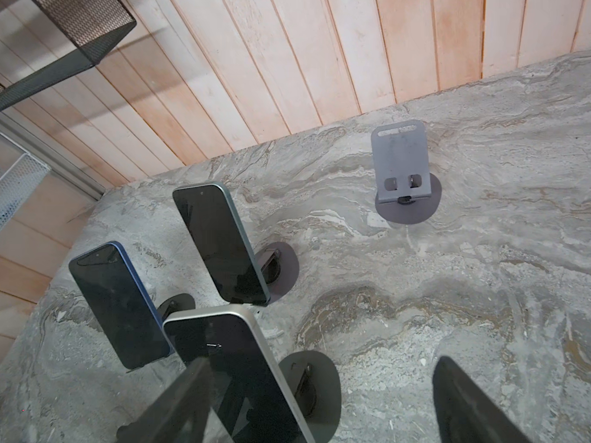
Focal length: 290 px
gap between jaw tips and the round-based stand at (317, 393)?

Approximately 0.235 m

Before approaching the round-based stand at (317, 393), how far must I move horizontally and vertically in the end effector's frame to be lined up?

Left 0.009 m and down 0.200 m

